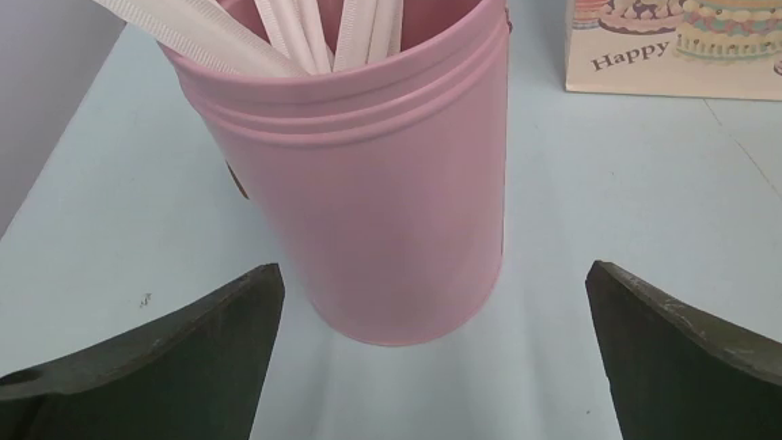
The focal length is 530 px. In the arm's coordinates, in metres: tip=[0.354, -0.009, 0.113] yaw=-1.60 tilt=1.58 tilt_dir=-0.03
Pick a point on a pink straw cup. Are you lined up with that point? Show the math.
Pink straw cup: at (369, 166)
Going straight down, the gripper lands at: (458, 406)
Error right in the picture ≈ -0.018 m
Error up in the picture ≈ 0.030 m
Picture right, in the arm's axes = (cos(yaw), sin(yaw)) = (cos(-1.60), sin(-1.60)) = (-0.029, -1.000)
Picture up, in the arm's axes = (-sin(yaw), cos(yaw)) = (1.000, -0.029)
Move = error right × picture right + error up × picture up = -0.018 × (-0.029, -1.000) + 0.030 × (1.000, -0.029) = (0.031, 0.017) m
New position = tip + move = (0.354, -0.009) + (0.031, 0.017) = (0.385, 0.008) m
Length of the move = √(0.031² + 0.017²) = 0.035 m
Lined up (within 0.02 m)? 0.035 ≥ 0.02, so no
